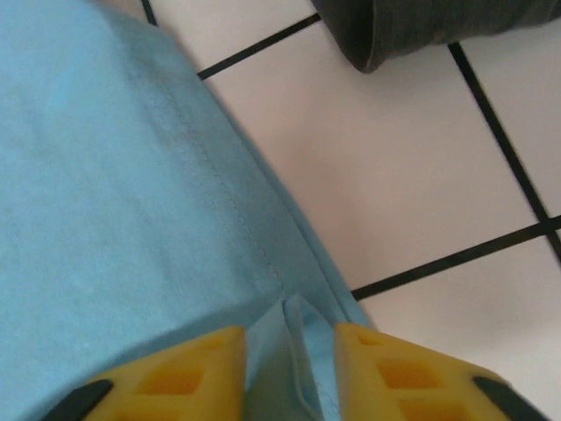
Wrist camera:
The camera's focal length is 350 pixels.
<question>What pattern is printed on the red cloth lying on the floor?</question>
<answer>The cloth is blue rather than red, and it has no printed pattern.</answer>
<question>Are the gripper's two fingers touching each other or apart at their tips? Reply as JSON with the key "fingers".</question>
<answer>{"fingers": "apart"}</answer>
<question>closer one? the point at (293, 159) / the point at (261, 372)</question>
<answer>The point at (261, 372) is nearer the lens.</answer>
<question>camera to the hem at (290, 339) distance pls</question>
<answer>It's 10.0 cm away.</answer>
<question>Which is further into the scene, the point at (58, 277) or the point at (342, 284)?</question>
<answer>The point at (58, 277) is farther.</answer>
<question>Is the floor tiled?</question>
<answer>Yes, the floor is covered in pale tiles with dark lines between them.</answer>
